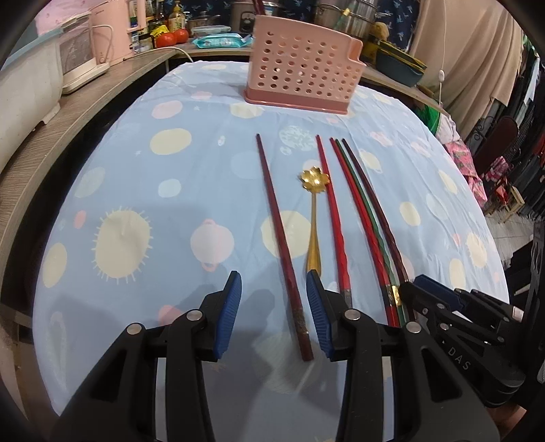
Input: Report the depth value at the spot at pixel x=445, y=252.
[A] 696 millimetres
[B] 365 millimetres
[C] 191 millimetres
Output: C
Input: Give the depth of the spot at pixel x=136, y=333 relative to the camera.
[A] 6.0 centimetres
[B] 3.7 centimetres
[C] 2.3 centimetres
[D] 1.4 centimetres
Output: A
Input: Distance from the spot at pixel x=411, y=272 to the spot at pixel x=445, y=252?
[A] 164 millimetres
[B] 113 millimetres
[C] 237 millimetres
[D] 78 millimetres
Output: D
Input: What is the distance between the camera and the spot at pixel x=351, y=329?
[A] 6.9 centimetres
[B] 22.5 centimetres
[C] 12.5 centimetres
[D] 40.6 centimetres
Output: A
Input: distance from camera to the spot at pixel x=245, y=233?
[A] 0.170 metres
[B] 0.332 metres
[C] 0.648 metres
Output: A
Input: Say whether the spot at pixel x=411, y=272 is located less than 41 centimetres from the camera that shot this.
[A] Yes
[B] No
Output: A
